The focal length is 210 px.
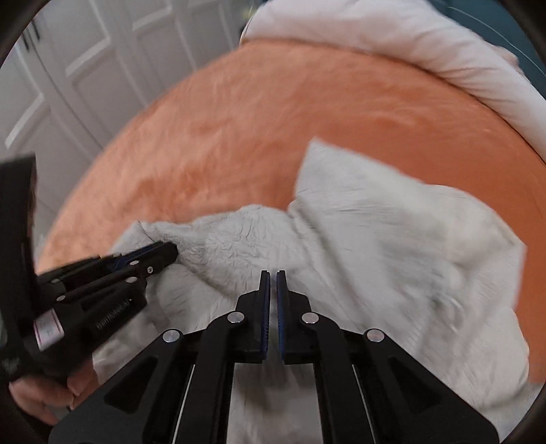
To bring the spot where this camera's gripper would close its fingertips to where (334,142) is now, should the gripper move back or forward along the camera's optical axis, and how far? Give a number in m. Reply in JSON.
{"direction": "forward", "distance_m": 0.145}

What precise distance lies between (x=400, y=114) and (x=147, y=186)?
0.450m

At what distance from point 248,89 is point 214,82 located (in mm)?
137

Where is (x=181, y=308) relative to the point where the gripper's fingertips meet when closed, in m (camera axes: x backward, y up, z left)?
(-0.001, -0.024, 0.065)

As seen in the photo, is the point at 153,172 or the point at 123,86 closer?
the point at 153,172

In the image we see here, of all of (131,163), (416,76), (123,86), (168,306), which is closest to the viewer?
(168,306)

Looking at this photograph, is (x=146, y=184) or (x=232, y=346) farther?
(x=146, y=184)

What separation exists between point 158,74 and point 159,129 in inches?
32.97

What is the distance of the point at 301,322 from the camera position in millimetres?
77

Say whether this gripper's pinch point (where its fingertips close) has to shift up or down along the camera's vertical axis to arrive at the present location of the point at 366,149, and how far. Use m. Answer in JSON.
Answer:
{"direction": "up", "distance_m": 0.139}

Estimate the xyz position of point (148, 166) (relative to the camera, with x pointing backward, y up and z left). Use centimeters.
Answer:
(-30.4, 9.6, 20.9)

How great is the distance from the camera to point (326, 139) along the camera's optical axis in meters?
0.279

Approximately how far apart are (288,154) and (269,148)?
0.032 m

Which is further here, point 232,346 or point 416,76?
point 416,76

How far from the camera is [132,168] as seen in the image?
0.311 m

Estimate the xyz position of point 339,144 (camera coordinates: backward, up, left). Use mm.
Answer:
(-271, 109, -95)

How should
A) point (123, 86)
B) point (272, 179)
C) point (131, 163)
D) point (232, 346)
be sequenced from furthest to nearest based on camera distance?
point (123, 86) > point (131, 163) > point (272, 179) > point (232, 346)

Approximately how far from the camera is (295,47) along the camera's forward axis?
51.4 cm

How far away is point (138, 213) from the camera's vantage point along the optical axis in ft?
0.840

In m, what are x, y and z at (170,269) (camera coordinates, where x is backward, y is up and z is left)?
(-0.148, -0.037, 0.080)

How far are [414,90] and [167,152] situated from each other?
56.4 centimetres

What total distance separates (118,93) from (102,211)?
2.803 ft

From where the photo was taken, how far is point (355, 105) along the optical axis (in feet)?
1.047

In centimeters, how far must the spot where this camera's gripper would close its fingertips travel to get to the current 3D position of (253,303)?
3.8

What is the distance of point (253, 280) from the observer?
0.137 metres

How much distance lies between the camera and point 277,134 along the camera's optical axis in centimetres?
29.7

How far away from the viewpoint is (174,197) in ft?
0.853
